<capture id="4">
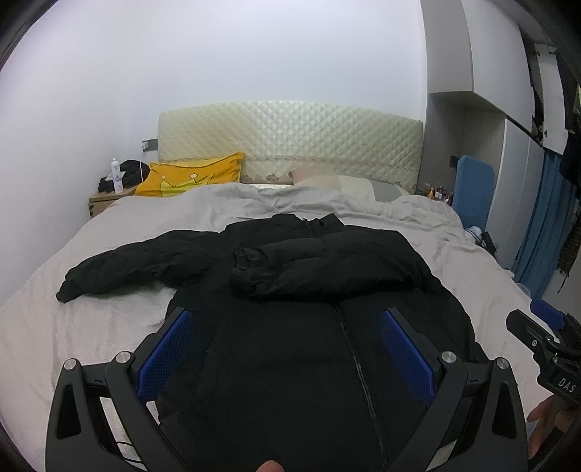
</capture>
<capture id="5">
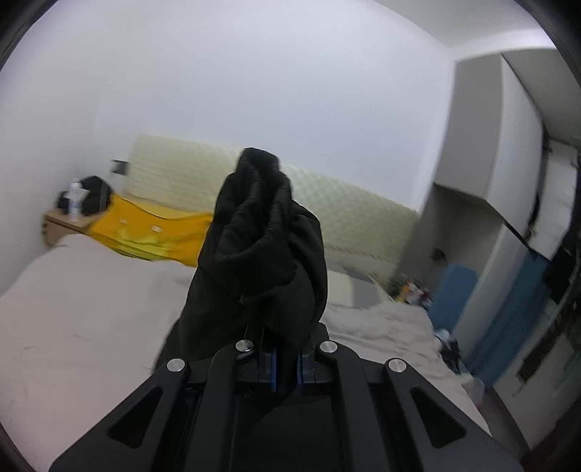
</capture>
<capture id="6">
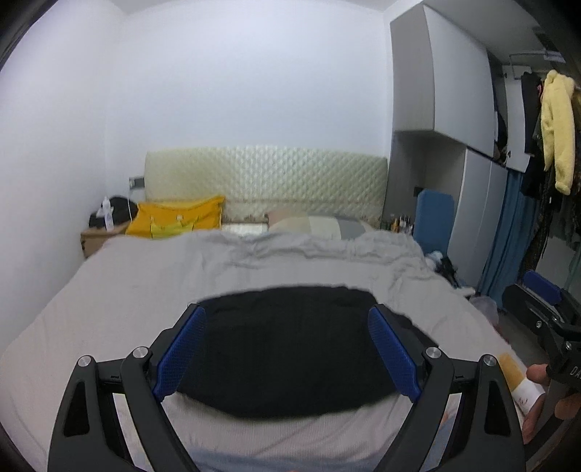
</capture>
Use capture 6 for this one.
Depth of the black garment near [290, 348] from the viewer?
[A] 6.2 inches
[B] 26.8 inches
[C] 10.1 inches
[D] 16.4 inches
[D]

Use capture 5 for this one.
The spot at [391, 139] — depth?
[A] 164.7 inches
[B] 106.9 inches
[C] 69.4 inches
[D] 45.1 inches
[D]

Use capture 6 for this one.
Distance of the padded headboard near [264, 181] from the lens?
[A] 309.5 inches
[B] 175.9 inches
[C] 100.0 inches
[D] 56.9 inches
[D]

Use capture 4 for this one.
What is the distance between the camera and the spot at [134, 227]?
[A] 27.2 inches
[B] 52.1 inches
[A]

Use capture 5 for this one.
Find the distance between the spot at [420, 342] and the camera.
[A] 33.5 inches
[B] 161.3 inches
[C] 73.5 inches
[A]

